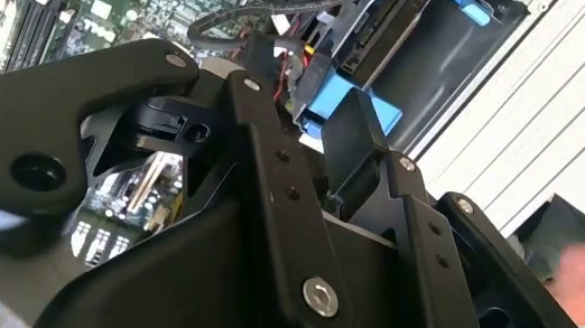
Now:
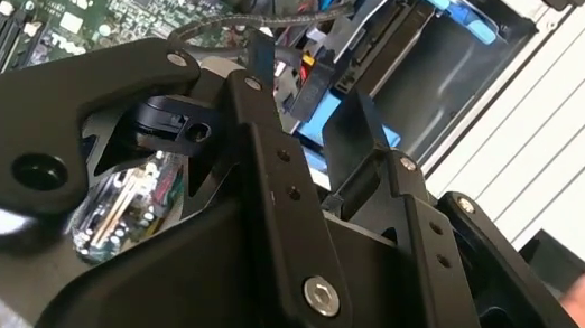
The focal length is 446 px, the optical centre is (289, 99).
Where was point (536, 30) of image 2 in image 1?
[527, 12]
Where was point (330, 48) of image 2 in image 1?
[337, 31]
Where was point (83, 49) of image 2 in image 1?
[113, 33]
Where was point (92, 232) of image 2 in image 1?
[128, 198]
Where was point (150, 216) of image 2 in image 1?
[179, 184]
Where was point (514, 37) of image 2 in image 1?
[510, 17]
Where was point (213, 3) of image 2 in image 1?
out of view
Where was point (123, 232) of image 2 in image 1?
[156, 199]
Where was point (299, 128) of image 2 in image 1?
[307, 108]
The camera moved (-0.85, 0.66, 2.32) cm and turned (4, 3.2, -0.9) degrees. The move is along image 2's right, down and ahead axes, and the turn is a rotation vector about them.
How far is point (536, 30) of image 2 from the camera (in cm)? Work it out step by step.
In image 1: (527, 12)
Lens distortion: small
Without the rotation = (527, 12) rotated by (-4, -3.2, 0.9) degrees = (495, 49)
Disparity in x = 495 − 536 = -41 px
Pixels from centre = 495 − 289 = 206 px
Depth = (focal length × move right − pixels from centre × move ahead) / disparity = (446 × (-0.85) − 206 × 2.32) / (-41) = (-379.1 − 477.92) / (-41) = -857.02 / (-41) = 20.9 cm
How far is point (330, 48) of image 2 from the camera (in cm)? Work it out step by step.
In image 1: (337, 31)
Lens distortion: small
Without the rotation = (337, 31) rotated by (-4, -3.2, 0.9) degrees = (312, 63)
Disparity in x = 312 − 330 = -18 px
Pixels from centre = 312 − 289 = 23 px
Depth = (focal length × move right − pixels from centre × move ahead) / disparity = (446 × (-0.85) − 23 × 2.32) / (-18) = (-379.1 − 53.36) / (-18) = -432.46 / (-18) = 24.0 cm
